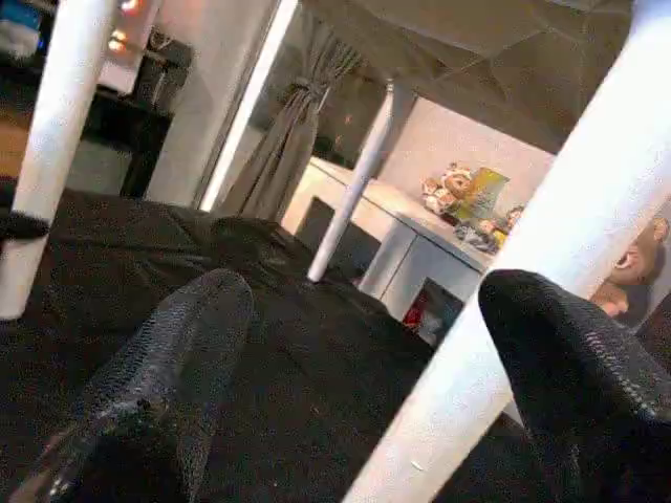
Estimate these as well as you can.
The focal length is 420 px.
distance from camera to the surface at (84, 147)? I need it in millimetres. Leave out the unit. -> 1487
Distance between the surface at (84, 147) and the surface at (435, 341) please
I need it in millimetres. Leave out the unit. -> 1418
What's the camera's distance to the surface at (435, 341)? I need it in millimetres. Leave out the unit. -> 789
